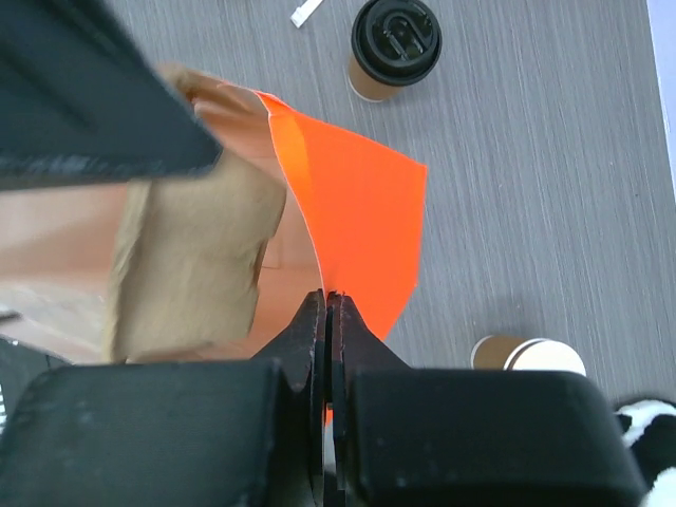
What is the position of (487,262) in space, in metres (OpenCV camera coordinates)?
(0.185, 0.012, 0.517)

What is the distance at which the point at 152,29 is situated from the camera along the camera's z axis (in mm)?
441

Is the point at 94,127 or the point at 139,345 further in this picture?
the point at 139,345

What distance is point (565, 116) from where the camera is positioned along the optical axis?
0.537 m

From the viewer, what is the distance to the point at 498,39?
0.518m

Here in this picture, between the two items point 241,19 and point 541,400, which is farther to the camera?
point 241,19

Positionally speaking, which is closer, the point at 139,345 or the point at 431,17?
the point at 139,345

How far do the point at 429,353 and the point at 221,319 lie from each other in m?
0.405

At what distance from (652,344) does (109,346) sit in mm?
678

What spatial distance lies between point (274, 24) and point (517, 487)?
1.719ft

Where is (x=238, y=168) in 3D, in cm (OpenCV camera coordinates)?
(-3.2, -2.7, 13.2)

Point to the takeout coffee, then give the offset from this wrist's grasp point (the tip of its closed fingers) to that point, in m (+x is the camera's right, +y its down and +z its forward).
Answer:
(393, 48), offset (0.053, -0.210, 0.237)

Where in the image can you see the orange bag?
[359, 222]

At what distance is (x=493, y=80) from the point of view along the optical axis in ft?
1.696

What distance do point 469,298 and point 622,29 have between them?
1.386 ft

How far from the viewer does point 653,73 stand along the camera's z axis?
0.562 metres

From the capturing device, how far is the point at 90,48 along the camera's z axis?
9.4cm

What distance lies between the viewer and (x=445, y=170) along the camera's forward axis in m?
0.505

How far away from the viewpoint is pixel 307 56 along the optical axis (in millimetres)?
473
